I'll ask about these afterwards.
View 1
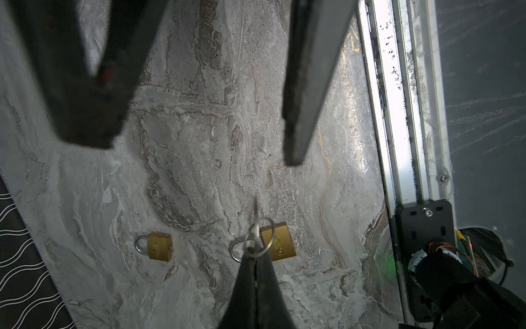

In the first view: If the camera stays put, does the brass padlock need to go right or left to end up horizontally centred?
right
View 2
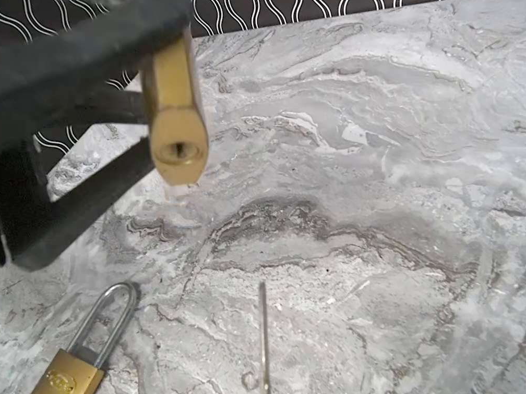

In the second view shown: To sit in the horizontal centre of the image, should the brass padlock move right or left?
right
